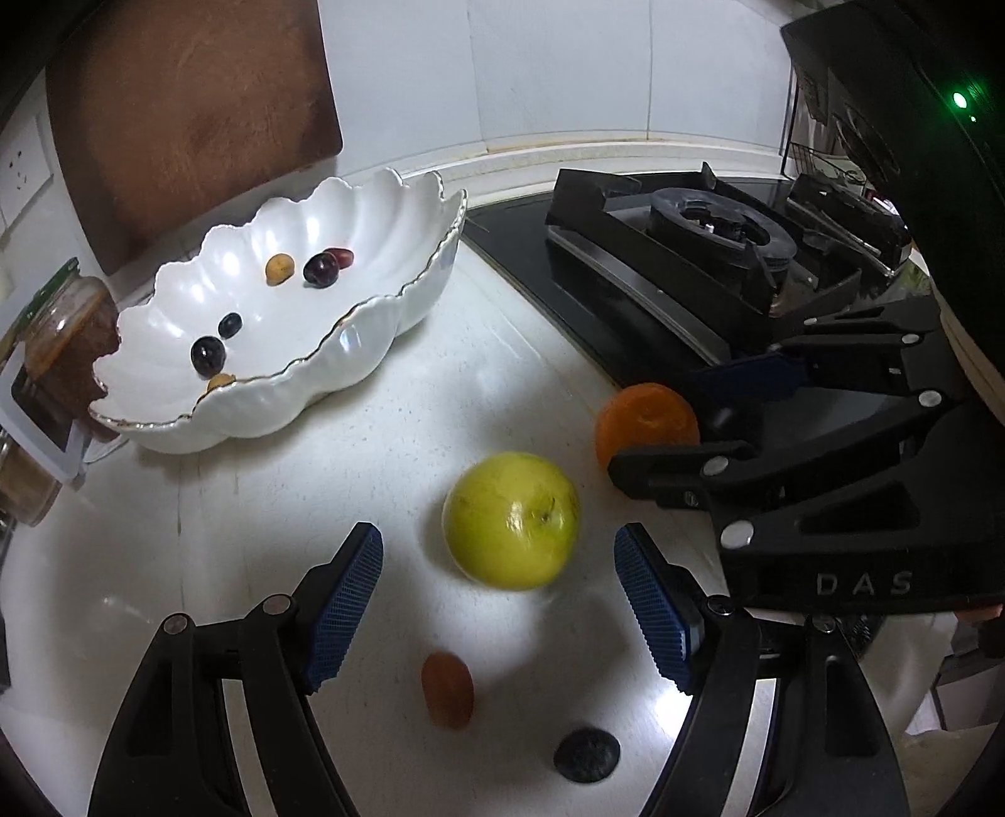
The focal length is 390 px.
1. Taking depth into account, what's the distance between the bowl seen at [305, 341] and the green apple seen at [510, 515] in cm?
19.6
2. Determine whether the green apple is narrower than 2 centimeters.
No
3. distance camera the bowl
(in cm)
23.2
